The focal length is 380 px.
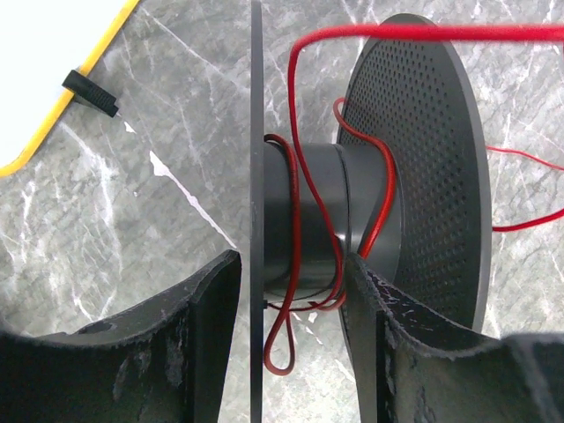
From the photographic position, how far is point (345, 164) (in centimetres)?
17.1

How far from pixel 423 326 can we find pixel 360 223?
3.51 inches

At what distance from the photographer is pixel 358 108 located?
0.209 m

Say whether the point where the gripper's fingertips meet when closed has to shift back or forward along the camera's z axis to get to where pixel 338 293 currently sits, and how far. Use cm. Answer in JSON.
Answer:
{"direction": "forward", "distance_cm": 2.4}

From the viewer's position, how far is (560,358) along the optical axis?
0.101 ft

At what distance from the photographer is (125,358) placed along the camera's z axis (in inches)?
2.25

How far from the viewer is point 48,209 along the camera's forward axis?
0.285m

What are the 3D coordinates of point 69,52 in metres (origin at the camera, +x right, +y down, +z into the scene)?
(-0.141, -0.106, 0.262)

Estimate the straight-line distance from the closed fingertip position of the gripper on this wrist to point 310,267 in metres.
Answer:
0.014

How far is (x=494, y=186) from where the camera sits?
0.316m

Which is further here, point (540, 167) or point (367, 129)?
point (540, 167)

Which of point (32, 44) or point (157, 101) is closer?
point (32, 44)

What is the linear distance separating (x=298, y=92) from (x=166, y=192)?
0.428 ft

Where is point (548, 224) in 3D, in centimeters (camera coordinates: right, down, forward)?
(23.4, 1.1, 31.7)

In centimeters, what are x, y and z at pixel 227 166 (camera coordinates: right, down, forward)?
(-4.1, -3.5, 29.9)

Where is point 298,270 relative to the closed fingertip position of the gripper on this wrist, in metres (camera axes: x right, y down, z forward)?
(0.003, 0.006, 0.007)

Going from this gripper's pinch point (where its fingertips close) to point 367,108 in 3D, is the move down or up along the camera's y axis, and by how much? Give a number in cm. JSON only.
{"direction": "up", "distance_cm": 7.2}

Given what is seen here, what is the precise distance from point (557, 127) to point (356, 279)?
32.9 centimetres

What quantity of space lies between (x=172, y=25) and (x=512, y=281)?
350mm

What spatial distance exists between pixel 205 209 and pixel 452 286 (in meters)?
0.204

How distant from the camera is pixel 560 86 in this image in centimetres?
33.1

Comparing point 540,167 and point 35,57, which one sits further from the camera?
point 540,167

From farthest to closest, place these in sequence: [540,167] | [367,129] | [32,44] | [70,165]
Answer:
1. [540,167]
2. [70,165]
3. [32,44]
4. [367,129]

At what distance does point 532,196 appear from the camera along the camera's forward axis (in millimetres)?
318

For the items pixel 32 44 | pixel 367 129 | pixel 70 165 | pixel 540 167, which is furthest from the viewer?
pixel 540 167

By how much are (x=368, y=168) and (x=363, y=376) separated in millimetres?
98

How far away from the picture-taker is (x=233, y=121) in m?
0.302
